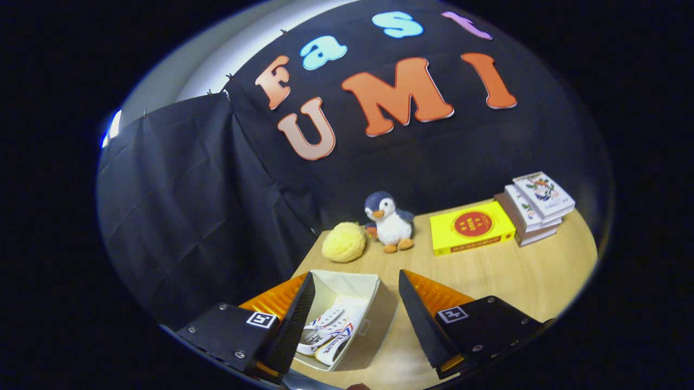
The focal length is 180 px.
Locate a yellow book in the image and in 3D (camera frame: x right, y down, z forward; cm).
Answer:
(470, 227), at (35.4, 8.9, 44.5)

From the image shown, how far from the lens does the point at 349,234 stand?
59.6cm

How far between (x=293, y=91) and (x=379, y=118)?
445mm

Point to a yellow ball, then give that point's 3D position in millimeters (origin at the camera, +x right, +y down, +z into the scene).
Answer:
(344, 242), at (-27, 154, 574)

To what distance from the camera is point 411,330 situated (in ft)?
0.906

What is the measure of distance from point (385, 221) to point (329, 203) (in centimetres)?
50.6

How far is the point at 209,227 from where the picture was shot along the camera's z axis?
2.288ft

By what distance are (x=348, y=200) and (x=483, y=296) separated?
2.529ft

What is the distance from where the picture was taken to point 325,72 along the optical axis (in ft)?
1.789

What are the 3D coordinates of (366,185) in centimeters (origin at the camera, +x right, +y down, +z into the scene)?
(6.3, -8.7, 81.9)

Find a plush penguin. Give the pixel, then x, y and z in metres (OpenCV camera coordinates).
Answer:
(390, 222), at (0.118, 0.073, 0.542)

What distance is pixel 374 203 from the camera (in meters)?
0.535

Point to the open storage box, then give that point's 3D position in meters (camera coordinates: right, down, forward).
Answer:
[368,309], at (0.027, 0.205, 0.245)

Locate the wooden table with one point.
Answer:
(504,276)

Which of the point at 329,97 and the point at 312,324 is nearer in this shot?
the point at 312,324

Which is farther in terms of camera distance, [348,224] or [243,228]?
[243,228]

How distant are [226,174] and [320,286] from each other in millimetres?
865

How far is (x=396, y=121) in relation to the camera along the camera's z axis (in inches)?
23.03

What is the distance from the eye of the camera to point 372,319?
0.813ft

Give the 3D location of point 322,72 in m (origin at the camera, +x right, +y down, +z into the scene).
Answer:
(-0.126, -0.625, 0.546)

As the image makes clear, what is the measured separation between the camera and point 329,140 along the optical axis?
750 millimetres

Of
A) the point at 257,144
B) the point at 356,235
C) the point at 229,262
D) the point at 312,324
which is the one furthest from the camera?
the point at 257,144
